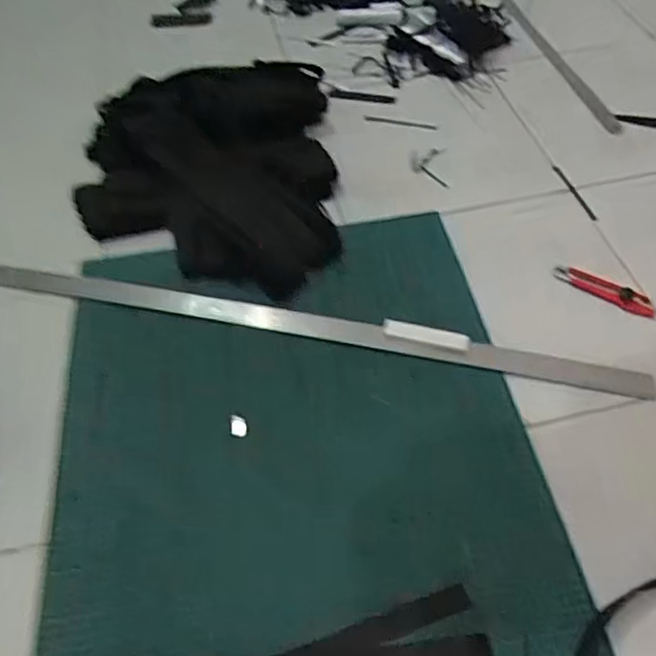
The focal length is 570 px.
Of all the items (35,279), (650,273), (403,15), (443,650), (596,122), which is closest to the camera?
(443,650)

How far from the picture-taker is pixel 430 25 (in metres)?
1.206

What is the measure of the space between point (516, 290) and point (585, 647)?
0.554m

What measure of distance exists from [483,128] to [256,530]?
829 mm

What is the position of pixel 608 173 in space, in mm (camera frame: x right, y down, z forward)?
(494, -272, 1005)

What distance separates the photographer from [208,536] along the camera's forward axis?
2.241 ft

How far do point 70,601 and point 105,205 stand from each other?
60.8 centimetres

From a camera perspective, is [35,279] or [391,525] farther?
[35,279]

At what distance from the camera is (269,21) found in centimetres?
128.1

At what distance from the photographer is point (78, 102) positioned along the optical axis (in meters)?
1.067

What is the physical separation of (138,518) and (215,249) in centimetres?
41.1

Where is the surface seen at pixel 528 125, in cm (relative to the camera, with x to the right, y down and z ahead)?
(38.6, -38.9, 110.0)

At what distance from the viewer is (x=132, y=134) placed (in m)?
1.000

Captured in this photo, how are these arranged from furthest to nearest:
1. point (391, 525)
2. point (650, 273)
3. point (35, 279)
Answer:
point (650, 273) → point (35, 279) → point (391, 525)

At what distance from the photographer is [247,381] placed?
0.788 metres

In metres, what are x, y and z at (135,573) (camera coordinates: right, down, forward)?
(-0.222, 0.282, 0.656)

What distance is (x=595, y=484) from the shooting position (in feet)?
2.383

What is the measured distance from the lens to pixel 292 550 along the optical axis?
67.3cm

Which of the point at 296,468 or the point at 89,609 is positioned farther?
the point at 296,468

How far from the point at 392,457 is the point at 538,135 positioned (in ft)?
2.302

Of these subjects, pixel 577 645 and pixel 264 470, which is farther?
pixel 264 470

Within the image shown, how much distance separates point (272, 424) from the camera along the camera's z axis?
0.763 m

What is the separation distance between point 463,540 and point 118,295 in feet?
1.959
